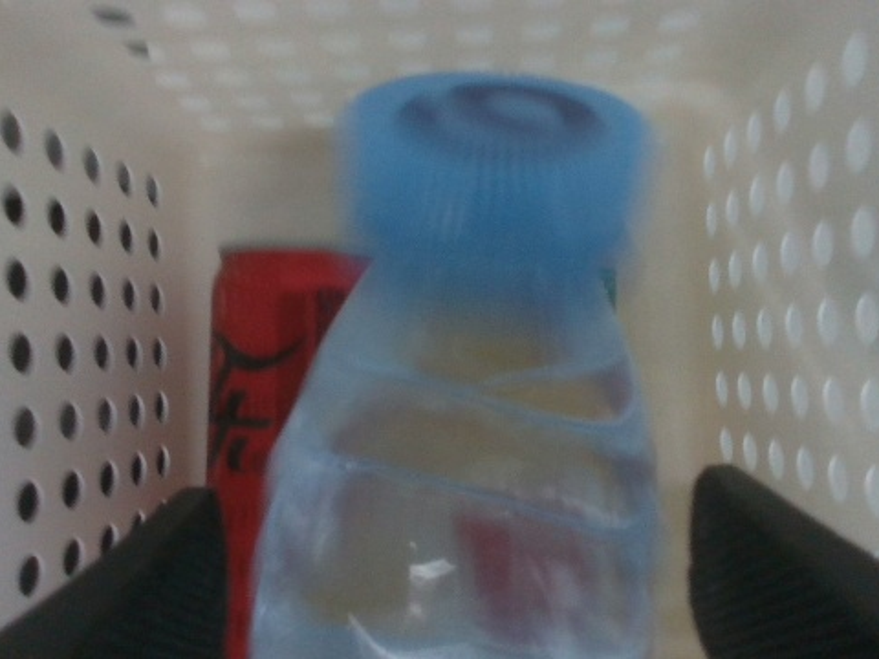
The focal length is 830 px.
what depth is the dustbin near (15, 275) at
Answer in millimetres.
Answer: 173
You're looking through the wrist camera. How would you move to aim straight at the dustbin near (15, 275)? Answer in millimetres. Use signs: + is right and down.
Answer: -92, -17
